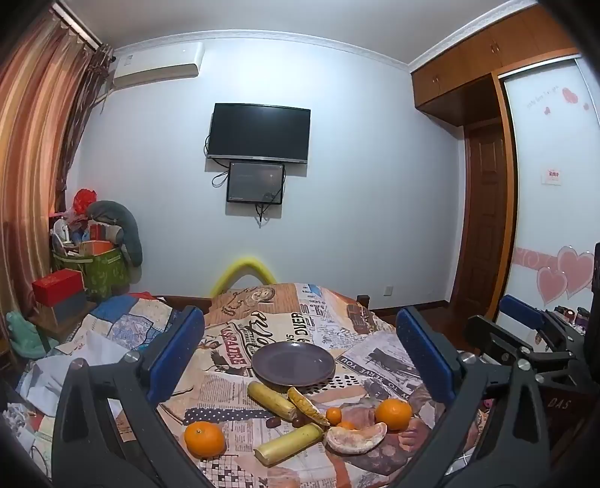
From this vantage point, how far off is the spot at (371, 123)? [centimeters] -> roughly 172.3 centimeters
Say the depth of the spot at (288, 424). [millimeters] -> roughly 306 millimeters
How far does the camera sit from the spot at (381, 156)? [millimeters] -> roughly 1786 millimeters
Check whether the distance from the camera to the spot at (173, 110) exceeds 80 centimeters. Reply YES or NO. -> YES
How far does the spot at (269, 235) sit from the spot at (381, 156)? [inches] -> roughly 45.4 inches
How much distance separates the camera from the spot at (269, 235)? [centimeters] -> roughly 170.7 centimeters
